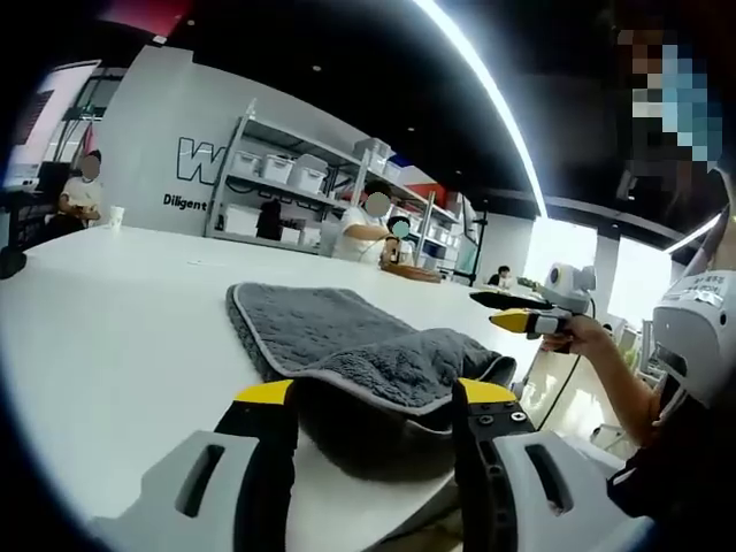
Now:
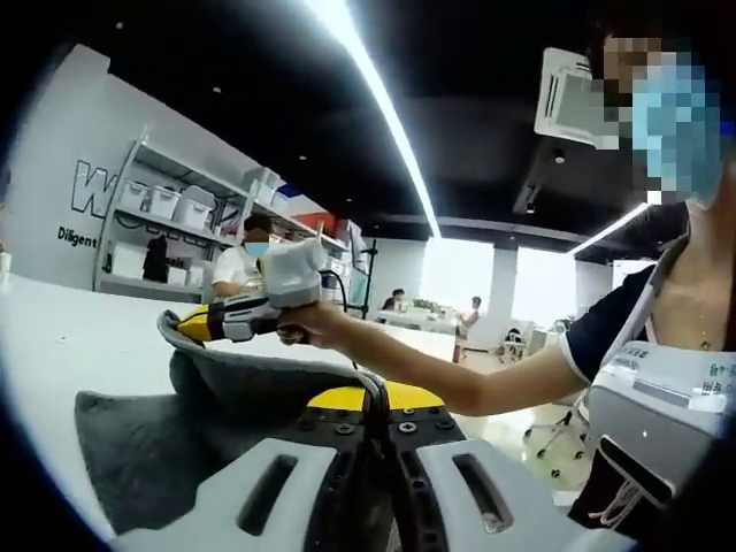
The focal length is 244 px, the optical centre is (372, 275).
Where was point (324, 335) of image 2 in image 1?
moved
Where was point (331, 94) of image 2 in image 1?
[432, 69]
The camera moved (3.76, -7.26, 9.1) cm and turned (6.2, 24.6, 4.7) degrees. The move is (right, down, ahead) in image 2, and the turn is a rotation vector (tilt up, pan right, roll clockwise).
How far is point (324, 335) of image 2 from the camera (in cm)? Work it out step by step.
In image 1: it moved, so can't triangulate
Depth ≈ 29.4 cm
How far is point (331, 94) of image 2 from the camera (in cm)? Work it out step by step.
In image 1: (432, 69)
Lens distortion: too large to triangulate
Depth ≈ 201.5 cm
